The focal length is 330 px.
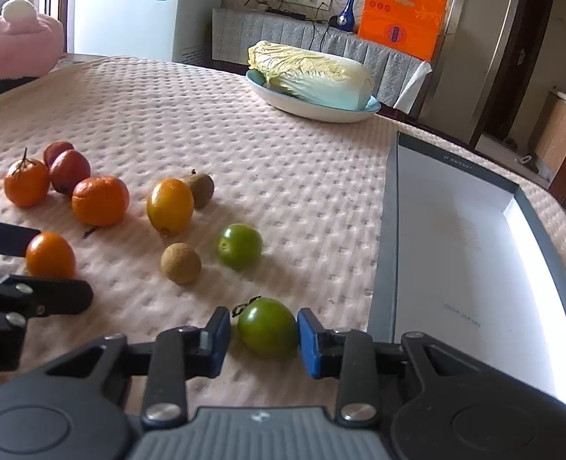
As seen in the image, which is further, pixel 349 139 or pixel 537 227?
pixel 349 139

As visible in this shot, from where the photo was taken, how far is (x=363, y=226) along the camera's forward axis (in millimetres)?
264

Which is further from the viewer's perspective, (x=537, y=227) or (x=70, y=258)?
(x=537, y=227)

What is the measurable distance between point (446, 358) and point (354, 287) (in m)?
0.14

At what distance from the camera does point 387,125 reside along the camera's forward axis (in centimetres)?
48.5

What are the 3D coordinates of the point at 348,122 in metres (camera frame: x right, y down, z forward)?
(0.090, -0.145, 0.430)

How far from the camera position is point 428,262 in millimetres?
242

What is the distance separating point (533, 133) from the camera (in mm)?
2658

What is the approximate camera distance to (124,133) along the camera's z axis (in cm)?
31.0

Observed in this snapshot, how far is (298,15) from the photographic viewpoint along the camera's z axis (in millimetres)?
1783

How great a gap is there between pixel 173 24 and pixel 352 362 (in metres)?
1.91

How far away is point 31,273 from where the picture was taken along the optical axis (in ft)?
0.47

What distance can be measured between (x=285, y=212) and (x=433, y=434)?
0.22 m

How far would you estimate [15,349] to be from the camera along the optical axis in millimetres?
85

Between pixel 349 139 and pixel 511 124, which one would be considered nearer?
pixel 349 139

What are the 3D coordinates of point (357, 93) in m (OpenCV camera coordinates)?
(0.103, -0.185, 0.418)

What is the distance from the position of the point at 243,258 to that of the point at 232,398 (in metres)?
0.08

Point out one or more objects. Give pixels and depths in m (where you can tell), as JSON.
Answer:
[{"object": "long grey tray", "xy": [387, 246]}, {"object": "green tomato", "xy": [267, 327], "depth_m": 0.140}]
